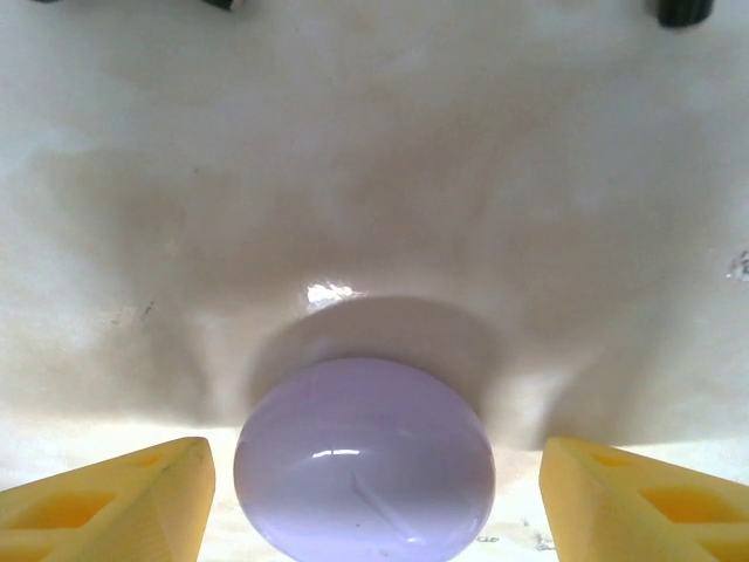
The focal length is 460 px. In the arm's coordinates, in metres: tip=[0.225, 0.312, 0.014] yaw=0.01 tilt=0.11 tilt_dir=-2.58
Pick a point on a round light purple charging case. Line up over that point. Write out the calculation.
Round light purple charging case: at (363, 463)
Going straight down, the gripper lands at: (377, 459)
Gap right in the image ~ -0.002 m
Gap up in the image ~ 0.013 m
Image right, in the arm's axes = (cos(yaw), sin(yaw)) = (cos(0.01), sin(0.01)) = (1.000, 0.010)
Image up, in the arm's axes = (-sin(yaw), cos(yaw)) = (-0.010, 1.000)
Move = gap right * image right + gap up * image up = -0.002 * (1.000, 0.010) + 0.013 * (-0.010, 1.000) = (-0.002, 0.013) m
Goal = tip + move = (0.225, 0.312) + (-0.002, 0.013) = (0.223, 0.325) m
Length of the move = sqrt((-0.002)**2 + 0.013**2) = 0.013 m
Lined up to begin with (within 0.02 m)? 0.013 < 0.02, so yes
